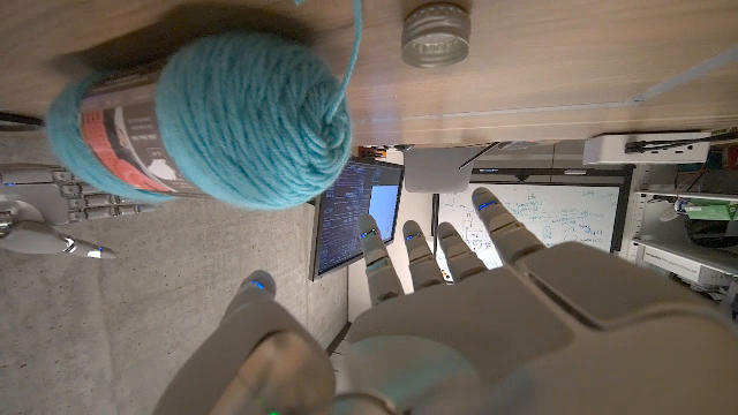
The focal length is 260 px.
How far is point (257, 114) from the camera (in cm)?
13.0
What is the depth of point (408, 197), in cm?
232.2
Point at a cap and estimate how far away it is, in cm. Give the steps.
Position in the image: (437, 34)
Opposite edges: (401, 34), (469, 34)
Span in the image = 469 − 401 = 68 px
Physical span ≈ 3.5 cm
Distance = focal length × physical span ÷ span in the image = 260 × 3.5 ÷ 68 = 13.4 cm
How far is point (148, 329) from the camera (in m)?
0.98
